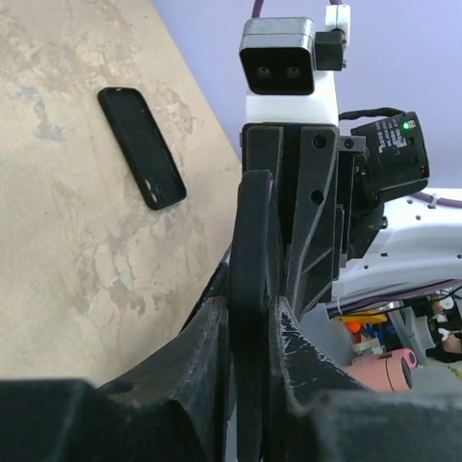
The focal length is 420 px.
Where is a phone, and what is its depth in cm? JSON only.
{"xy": [144, 149], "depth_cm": 50.2}
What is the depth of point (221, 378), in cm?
10.4
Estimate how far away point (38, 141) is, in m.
0.38
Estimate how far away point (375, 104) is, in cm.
67.7
